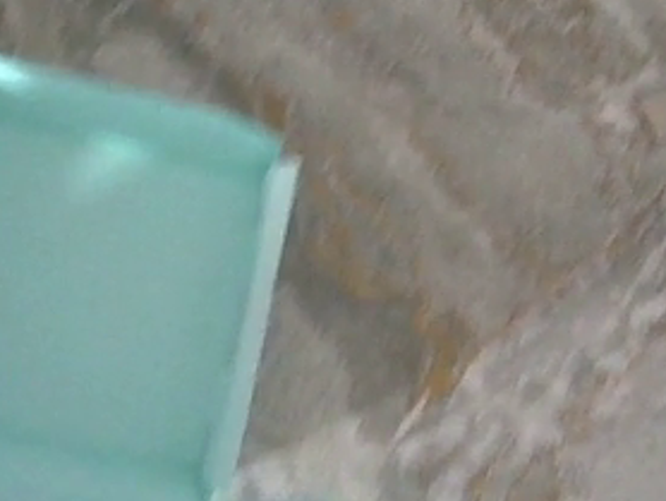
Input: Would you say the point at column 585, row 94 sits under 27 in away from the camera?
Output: yes
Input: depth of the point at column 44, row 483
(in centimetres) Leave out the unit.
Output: 28.1
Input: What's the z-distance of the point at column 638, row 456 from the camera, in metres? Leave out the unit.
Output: 0.319
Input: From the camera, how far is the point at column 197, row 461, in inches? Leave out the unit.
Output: 12.1
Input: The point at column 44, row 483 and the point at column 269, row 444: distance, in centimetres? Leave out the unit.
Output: 7.1
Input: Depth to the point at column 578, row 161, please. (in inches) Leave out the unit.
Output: 13.0
